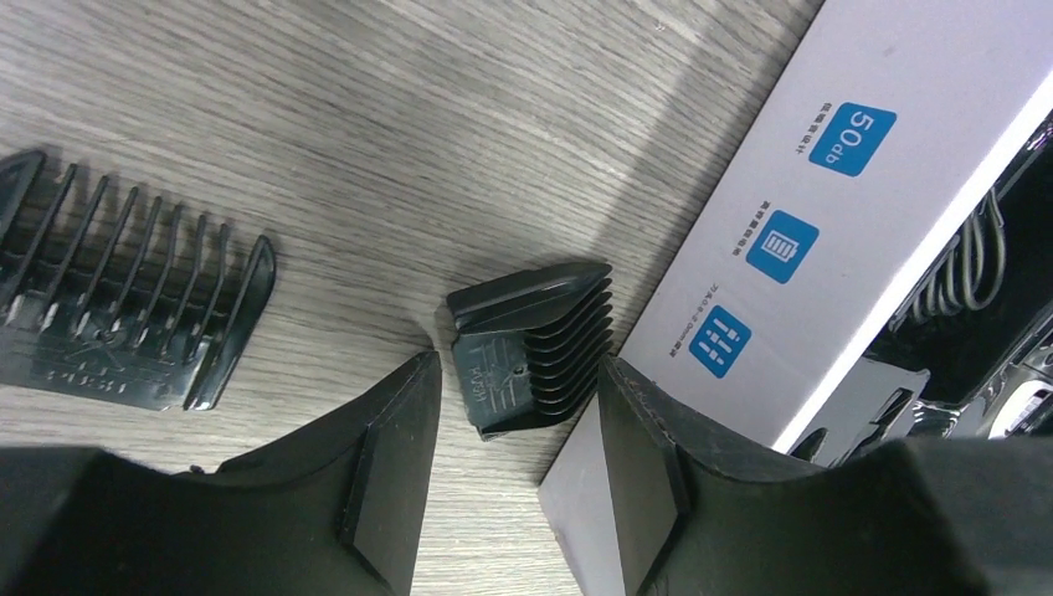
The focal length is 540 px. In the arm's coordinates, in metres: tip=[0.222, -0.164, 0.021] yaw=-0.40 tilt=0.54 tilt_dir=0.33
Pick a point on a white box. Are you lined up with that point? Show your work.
White box: pixel (915, 81)
Spot straight below the gripper: (511, 360)
Offset right in the image ≈ 0.081 m
Offset up in the image ≈ 0.075 m
Image right, in the arm's axes = (cos(yaw), sin(yaw)) = (cos(-0.40), sin(-0.40)) = (0.921, -0.389)
Image up, in the arm's axes = (-sin(yaw), cos(yaw)) = (0.389, 0.921)
Move = offset right × image right + offset up × image up = 0.081 × (0.921, -0.389) + 0.075 × (0.389, 0.921) = (0.104, 0.038) m
Goal = tip + move = (0.222, -0.164) + (0.104, 0.038) = (0.326, -0.126) m
Length of the move = √(0.104² + 0.038²) = 0.111 m
Lined up (within 0.02 m)? 0.111 ≥ 0.02, so no
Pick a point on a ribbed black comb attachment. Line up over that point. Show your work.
Ribbed black comb attachment: pixel (532, 322)
Spot straight below the gripper: (511, 360)
Offset right in the image ≈ 0.005 m
Offset up in the image ≈ 0.013 m
Image right, in the arm's axes = (cos(yaw), sin(yaw)) = (cos(-0.40), sin(-0.40)) = (0.921, -0.389)
Image up, in the arm's axes = (-sin(yaw), cos(yaw)) = (0.389, 0.921)
Move = offset right × image right + offset up × image up = 0.005 × (0.921, -0.389) + 0.013 × (0.389, 0.921) = (0.010, 0.010) m
Goal = tip + move = (0.222, -0.164) + (0.010, 0.010) = (0.232, -0.154) m
Length of the move = √(0.010² + 0.010²) = 0.014 m
Already lined up (within 0.02 m)? 0.014 < 0.02, so yes
